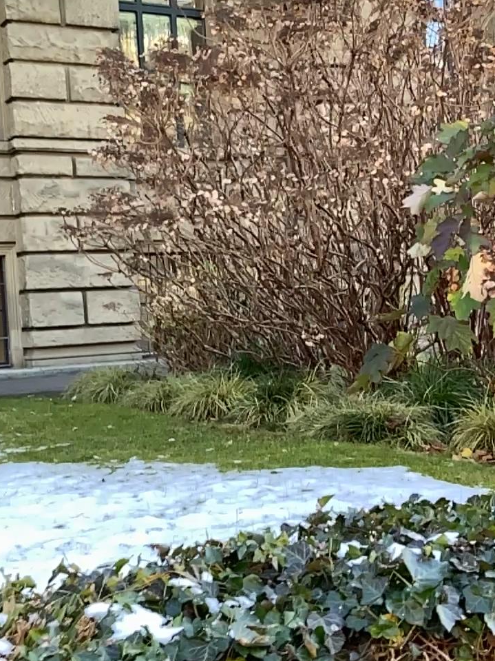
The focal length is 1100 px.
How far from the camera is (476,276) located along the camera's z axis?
3.76 m

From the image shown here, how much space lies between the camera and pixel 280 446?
15.7ft

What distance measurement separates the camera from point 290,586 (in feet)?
6.43

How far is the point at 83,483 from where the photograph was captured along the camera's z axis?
4.08 m

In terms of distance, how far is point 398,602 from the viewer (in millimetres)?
1891

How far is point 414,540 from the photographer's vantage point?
2140mm

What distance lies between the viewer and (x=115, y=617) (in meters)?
1.85
